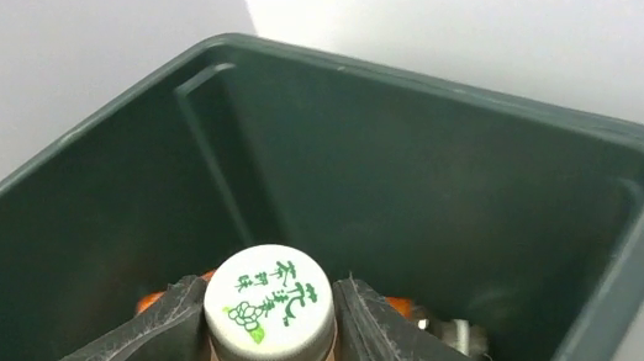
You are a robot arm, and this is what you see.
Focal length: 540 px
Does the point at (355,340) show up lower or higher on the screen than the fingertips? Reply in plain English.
In the picture, the point at (355,340) appears lower than the fingertips.
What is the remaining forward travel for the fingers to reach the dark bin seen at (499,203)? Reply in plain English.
Along the gripper's pointing direction, the dark bin lies ahead of the fingertips by 0.077 metres.
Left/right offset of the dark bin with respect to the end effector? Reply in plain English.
The lateral move that lines the hand up with the dark bin is 0.099 metres right.
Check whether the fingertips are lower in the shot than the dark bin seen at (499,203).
Yes.
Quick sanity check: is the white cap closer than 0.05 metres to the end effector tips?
yes
